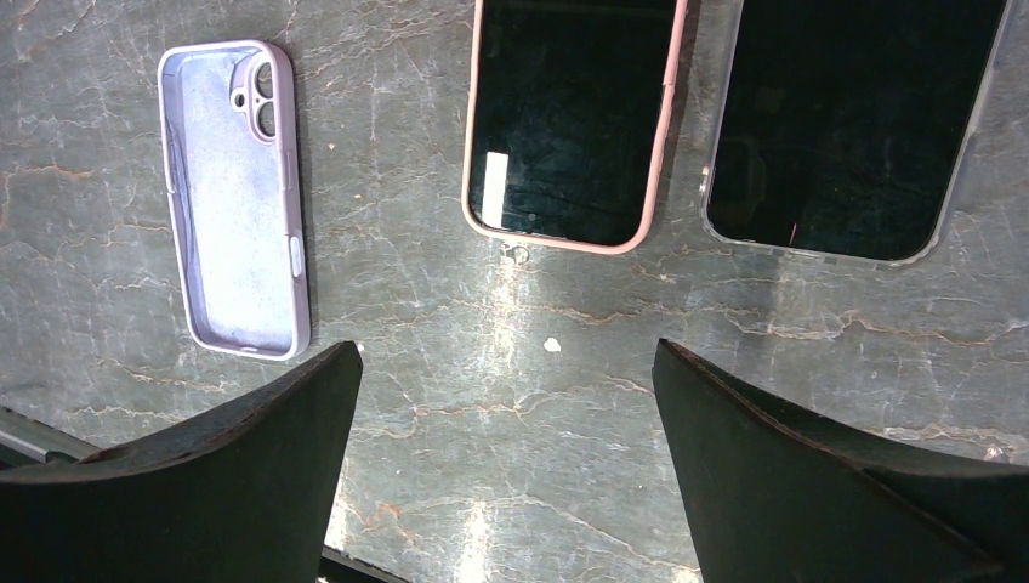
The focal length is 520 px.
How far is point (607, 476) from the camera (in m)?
0.23
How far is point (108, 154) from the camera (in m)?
0.29
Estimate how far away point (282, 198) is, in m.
0.25
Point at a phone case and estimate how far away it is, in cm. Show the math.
Pixel: (229, 164)
Opposite edges: (222, 43), (245, 355)
Span in pixels = sqrt((245 - 222)^2 + (355 - 43)^2) = 313 px
Physical span ≈ 15.7 cm
Distance from the camera = focal length * physical span / span in pixels = 520 * 15.7 / 313 = 26.1 cm
